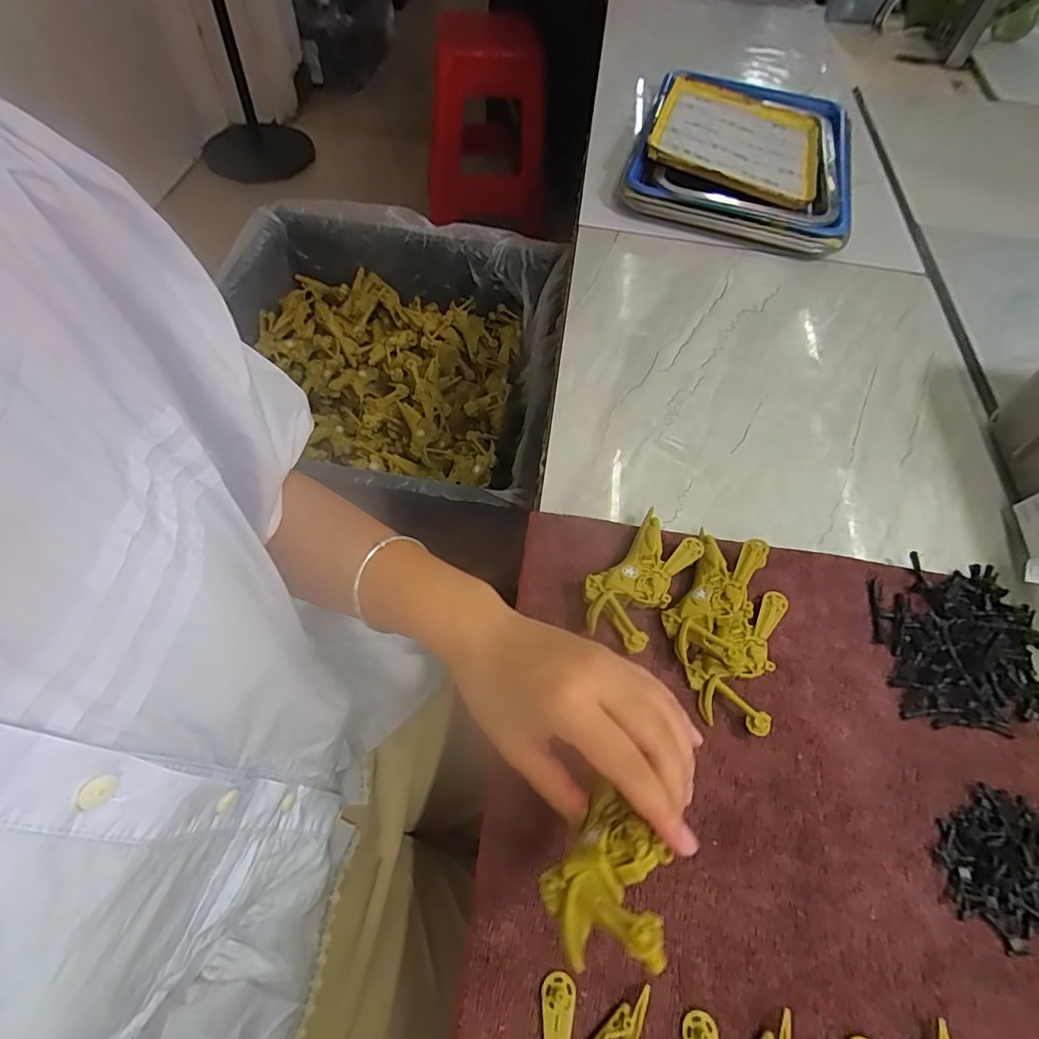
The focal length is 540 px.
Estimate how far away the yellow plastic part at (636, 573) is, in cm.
37.3
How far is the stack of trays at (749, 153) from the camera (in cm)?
68.8
